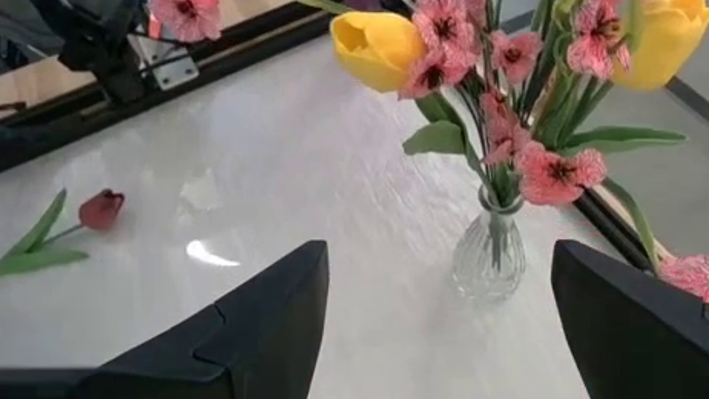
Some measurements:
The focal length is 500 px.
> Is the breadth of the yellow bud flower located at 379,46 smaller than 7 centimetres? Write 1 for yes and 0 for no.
1
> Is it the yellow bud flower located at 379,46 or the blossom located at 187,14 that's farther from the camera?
blossom
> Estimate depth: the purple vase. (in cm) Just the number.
62.3
